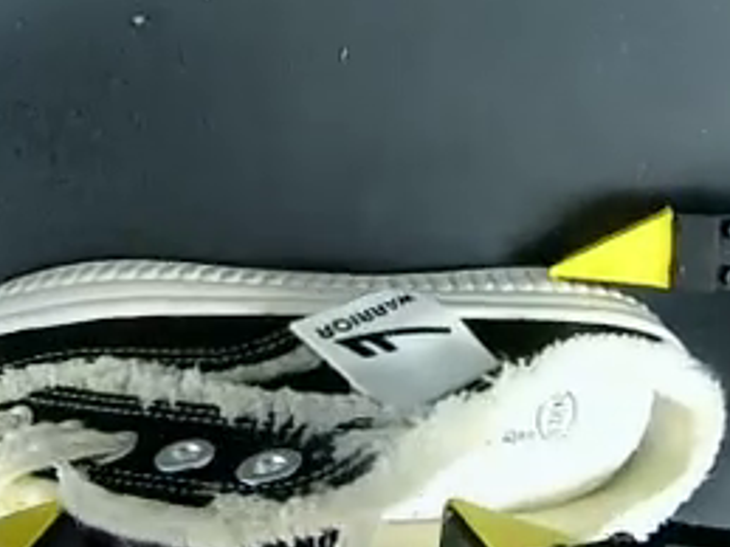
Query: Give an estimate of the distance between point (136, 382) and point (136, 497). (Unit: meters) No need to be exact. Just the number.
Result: 0.03
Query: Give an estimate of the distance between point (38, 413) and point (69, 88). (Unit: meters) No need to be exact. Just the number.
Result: 0.10
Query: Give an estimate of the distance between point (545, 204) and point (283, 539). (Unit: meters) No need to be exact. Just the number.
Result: 0.12
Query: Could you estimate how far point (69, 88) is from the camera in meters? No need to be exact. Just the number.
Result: 0.16
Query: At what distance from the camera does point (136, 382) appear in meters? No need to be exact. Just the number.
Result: 0.12
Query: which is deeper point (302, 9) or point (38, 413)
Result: point (302, 9)
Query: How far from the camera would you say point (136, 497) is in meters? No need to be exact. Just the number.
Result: 0.10
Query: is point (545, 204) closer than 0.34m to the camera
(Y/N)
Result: Y
